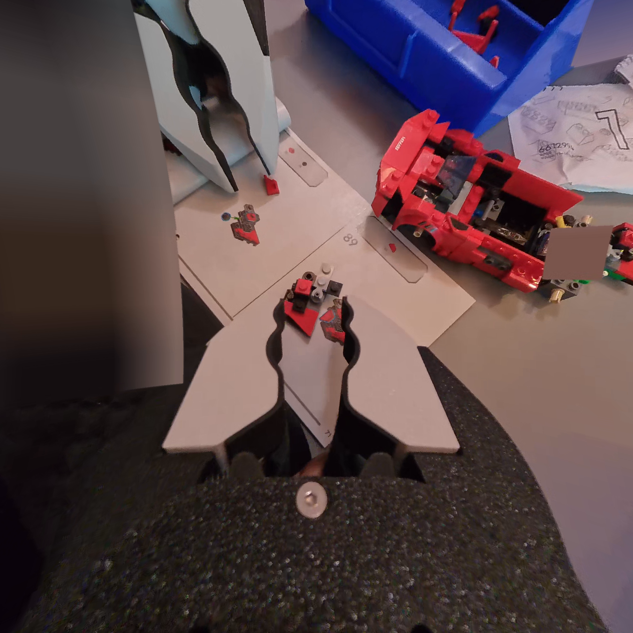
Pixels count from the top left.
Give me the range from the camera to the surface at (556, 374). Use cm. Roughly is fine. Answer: It's 16 cm away.
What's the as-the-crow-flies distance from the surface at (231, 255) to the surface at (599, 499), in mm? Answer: Close to 250 mm.
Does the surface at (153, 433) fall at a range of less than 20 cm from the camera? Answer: Yes
